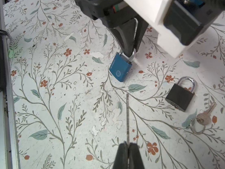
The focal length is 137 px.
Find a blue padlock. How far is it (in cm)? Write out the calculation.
Pixel: (120, 69)
Edges: (113, 58), (131, 67)
Apparent size = sqrt((131 - 113)^2 + (67 - 58)^2) = 20 px
Real size ≈ 3.5 cm
Depth = focal length * real size / apparent size = 137 * 3.5 / 20 = 24.0 cm
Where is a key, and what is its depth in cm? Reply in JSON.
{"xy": [127, 118], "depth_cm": 21.3}
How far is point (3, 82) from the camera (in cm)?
28.8
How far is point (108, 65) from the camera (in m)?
0.266
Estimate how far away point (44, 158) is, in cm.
20.8
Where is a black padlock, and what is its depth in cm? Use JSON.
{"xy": [180, 95], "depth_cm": 20.2}
